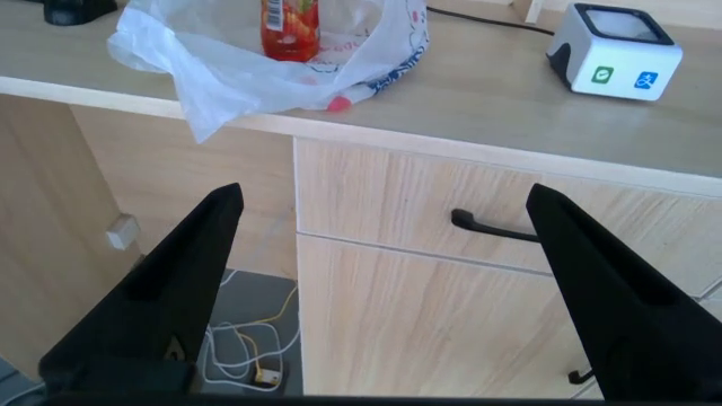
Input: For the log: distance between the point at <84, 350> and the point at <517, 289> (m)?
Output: 0.434 m
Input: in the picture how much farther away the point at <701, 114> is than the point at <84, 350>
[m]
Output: 0.325 m
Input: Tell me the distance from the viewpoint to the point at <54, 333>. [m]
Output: 1.002 m
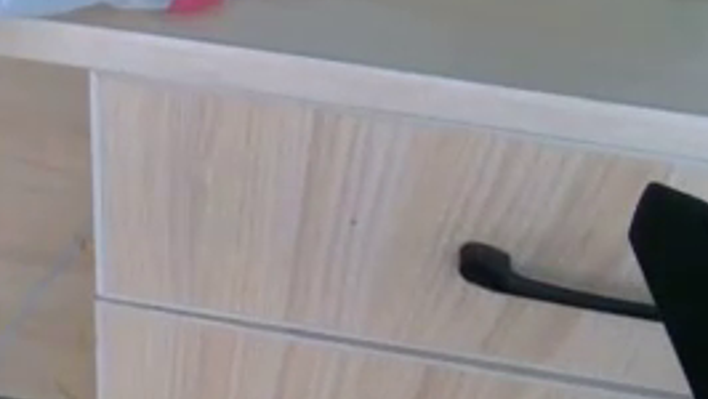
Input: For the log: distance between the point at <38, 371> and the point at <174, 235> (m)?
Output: 0.891 m
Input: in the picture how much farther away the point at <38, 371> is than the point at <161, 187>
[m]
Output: 0.802 m
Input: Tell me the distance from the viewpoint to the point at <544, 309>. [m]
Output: 0.393 m
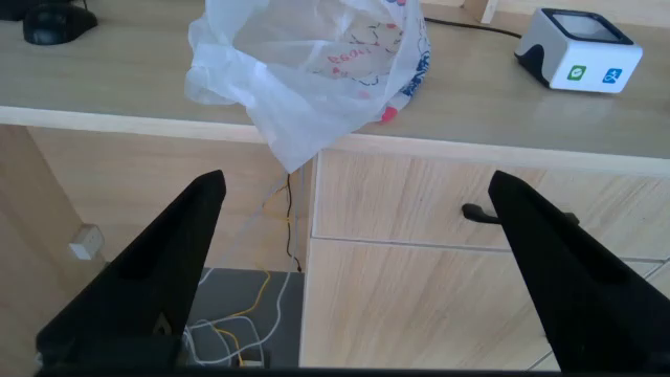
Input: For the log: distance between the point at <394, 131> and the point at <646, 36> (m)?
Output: 0.688 m
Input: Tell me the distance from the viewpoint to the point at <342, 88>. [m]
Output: 0.294 m
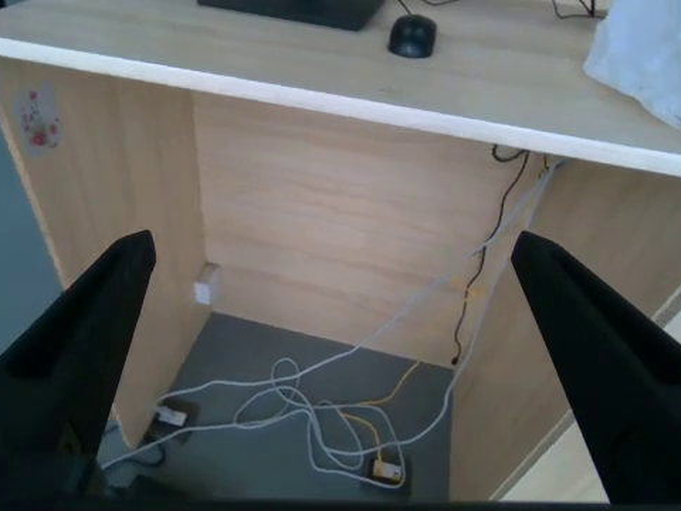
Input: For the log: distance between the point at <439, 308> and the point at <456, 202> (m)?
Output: 0.294 m
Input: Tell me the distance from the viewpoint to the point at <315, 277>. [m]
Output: 1.170 m
